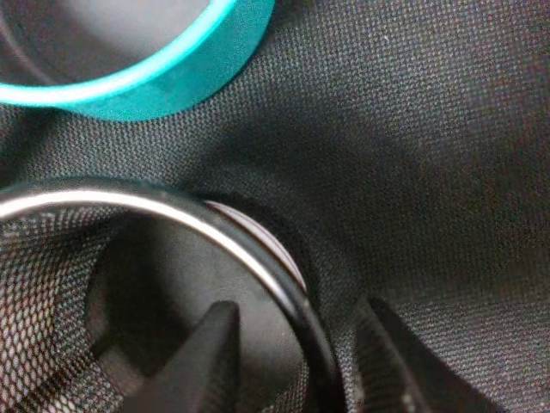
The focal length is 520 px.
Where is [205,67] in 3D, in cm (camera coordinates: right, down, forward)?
(-1.8, -3.6, 13.9)

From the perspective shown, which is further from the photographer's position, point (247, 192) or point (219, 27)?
point (247, 192)

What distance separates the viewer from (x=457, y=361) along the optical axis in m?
0.176

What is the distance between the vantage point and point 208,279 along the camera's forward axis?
17.7 cm

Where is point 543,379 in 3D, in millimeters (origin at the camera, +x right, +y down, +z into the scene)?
(89, 58, 174)

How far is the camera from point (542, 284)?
0.173m

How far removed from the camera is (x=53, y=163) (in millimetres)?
182

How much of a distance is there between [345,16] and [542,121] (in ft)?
0.239

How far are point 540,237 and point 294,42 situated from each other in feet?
0.339

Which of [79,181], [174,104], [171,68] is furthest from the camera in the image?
[174,104]

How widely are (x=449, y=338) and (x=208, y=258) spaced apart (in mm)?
85

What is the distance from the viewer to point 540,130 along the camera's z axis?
0.564 ft

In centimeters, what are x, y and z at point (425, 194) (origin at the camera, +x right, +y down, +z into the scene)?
(5.1, -0.3, 17.5)

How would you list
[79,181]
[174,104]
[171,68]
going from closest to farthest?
[79,181] < [171,68] < [174,104]

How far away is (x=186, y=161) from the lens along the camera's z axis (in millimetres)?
179

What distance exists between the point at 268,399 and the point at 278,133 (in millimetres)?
89

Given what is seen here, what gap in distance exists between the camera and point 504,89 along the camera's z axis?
0.565 ft

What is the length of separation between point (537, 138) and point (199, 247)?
11.7cm

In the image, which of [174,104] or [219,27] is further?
[174,104]

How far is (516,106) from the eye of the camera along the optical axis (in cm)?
17.2

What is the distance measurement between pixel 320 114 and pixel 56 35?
0.096 metres

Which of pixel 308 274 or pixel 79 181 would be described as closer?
pixel 79 181

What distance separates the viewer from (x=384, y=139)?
17.5 cm
